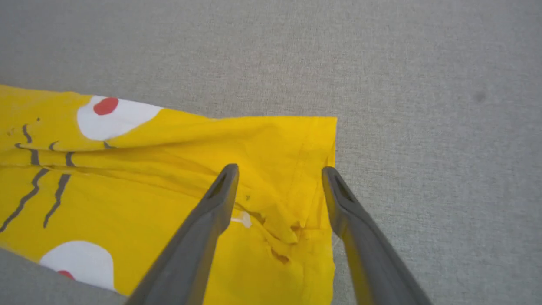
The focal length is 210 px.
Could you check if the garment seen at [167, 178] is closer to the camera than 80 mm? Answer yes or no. no
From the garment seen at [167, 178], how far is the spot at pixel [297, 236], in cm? approx. 10.6 cm
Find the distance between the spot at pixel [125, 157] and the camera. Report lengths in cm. approx. 17.1 cm
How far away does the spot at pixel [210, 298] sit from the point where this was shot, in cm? approx. 13.6 cm
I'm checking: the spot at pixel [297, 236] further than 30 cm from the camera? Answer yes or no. no
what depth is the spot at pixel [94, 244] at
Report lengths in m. approx. 0.159 m
